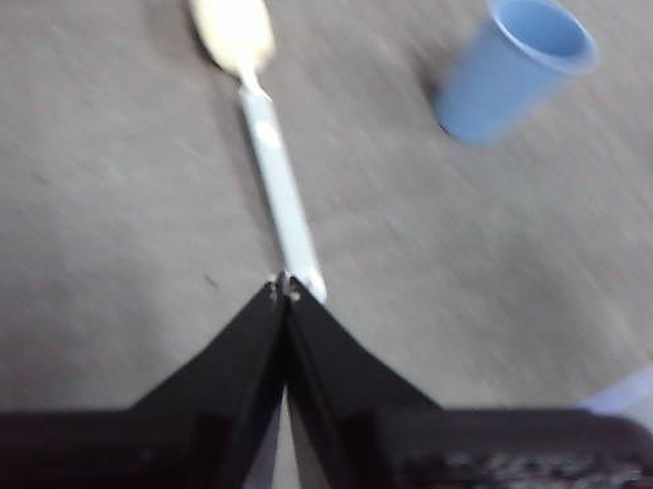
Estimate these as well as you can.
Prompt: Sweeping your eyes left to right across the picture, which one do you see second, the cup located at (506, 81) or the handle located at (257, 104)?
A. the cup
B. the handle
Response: A

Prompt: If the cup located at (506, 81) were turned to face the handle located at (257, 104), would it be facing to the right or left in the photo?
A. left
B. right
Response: A

